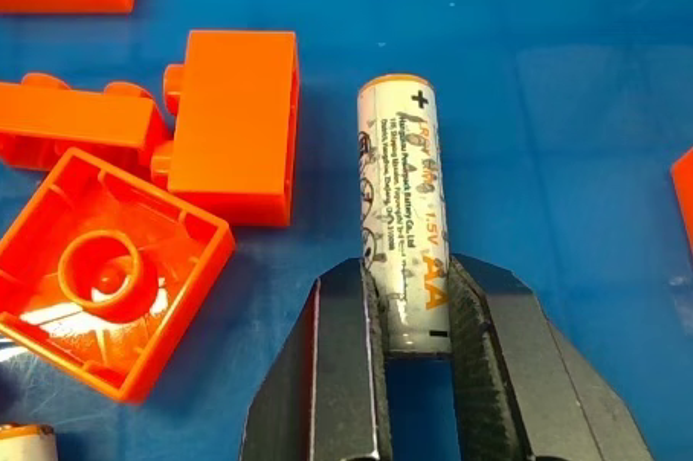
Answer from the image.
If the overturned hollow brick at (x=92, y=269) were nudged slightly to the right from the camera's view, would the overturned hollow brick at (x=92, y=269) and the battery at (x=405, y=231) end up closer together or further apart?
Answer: closer together
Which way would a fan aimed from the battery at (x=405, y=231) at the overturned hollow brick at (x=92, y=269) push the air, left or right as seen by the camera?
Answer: left
